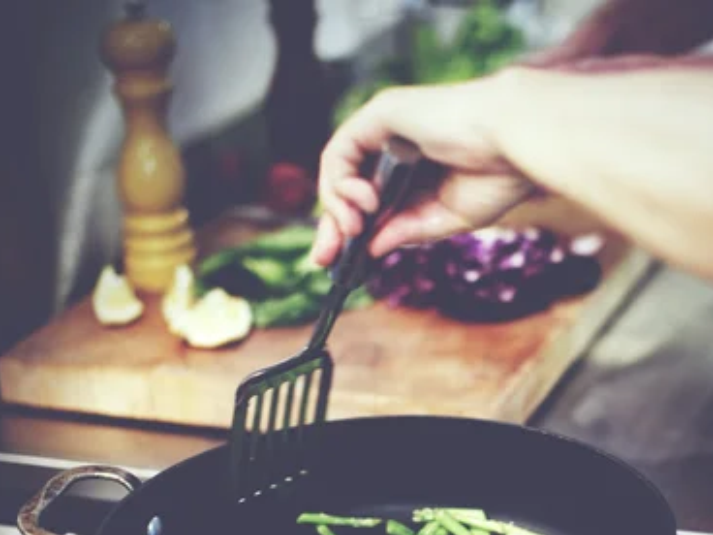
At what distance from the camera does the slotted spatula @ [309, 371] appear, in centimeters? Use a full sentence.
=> Seen from the camera, the slotted spatula @ [309, 371] lies at a depth of 107.6 centimeters.
